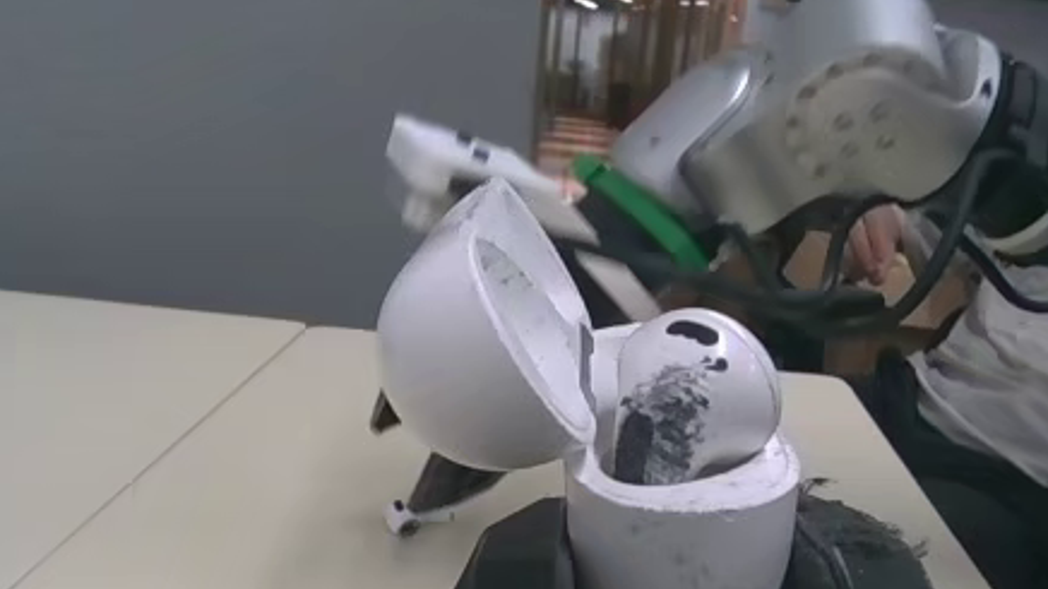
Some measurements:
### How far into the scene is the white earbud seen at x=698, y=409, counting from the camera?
3.1 inches

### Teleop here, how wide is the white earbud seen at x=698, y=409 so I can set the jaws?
0.5 inches

